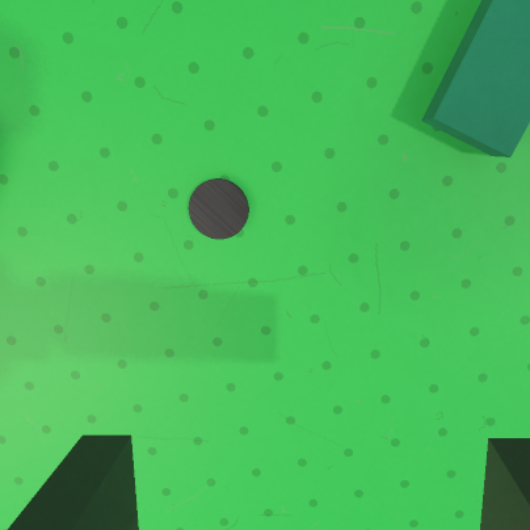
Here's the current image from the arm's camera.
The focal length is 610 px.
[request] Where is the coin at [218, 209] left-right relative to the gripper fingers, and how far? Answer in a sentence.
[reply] Measured left/right from the fingertips, the coin at [218, 209] sits 2.8 centimeters left.
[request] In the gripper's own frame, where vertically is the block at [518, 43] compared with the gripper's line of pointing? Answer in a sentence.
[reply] Viewed through the wrist-mounted camera, the block at [518, 43] is displaced vertically from the gripper's boresight by 8.5 centimeters up.
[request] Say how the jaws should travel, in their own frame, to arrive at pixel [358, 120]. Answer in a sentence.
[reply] The three-part move needed to put the fingertips on pixel [358, 120] is 1.4 centimeters right, 6.7 centimeters up and 8.9 centimeters forward.
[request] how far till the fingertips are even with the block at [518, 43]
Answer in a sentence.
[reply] Counting only the direction the gripper points, the block at [518, 43] is ahead of the jaw tips by 7.1 centimeters.
